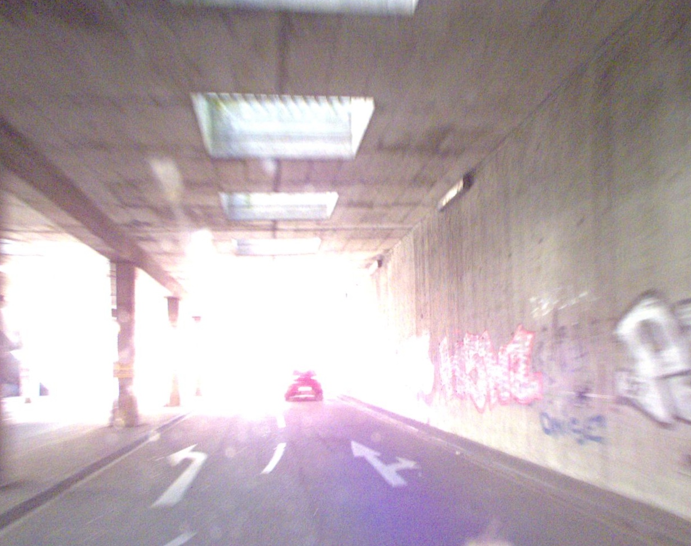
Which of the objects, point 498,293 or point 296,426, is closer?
point 498,293

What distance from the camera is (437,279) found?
12.1 metres

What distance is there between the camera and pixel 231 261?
661 inches

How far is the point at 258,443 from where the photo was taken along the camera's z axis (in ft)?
36.2

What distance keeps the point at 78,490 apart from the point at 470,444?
21.6ft

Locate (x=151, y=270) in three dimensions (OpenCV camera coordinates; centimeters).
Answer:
(-569, 0, 1617)

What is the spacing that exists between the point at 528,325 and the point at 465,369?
2.67 m

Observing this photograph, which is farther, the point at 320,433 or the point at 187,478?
the point at 320,433

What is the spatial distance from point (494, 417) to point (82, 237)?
8362mm

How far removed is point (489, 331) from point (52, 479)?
7067mm

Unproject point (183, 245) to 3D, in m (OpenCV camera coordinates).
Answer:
(-4.31, -0.65, 14.71)

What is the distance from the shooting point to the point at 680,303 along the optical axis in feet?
16.3

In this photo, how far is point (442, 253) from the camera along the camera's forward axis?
39.0ft

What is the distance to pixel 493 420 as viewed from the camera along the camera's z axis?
353 inches

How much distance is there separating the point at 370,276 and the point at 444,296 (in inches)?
315

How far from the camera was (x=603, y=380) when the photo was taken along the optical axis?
604cm

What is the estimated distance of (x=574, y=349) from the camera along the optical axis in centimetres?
648

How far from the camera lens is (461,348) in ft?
34.6

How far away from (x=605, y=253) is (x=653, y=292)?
2.99 feet

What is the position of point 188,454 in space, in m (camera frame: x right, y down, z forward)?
(-2.91, 3.32, 9.63)

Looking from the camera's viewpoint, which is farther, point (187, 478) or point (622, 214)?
point (187, 478)

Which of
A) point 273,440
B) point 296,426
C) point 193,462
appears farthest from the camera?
point 296,426

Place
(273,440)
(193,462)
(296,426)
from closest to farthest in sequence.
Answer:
(193,462)
(273,440)
(296,426)
